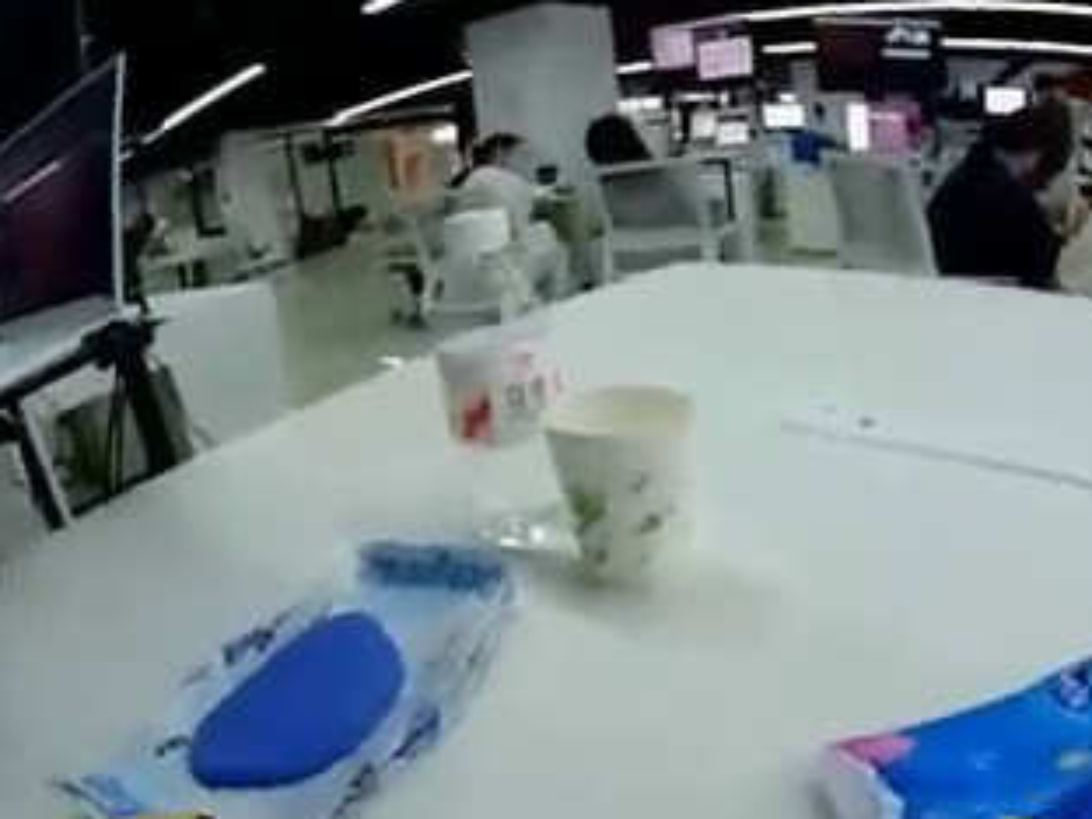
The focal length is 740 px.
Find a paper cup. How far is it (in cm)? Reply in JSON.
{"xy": [614, 439], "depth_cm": 31.1}
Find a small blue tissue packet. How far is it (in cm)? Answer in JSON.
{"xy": [1083, 754], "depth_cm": 18.9}
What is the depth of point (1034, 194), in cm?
164.1
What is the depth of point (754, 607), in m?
0.325
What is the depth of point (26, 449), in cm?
124.1
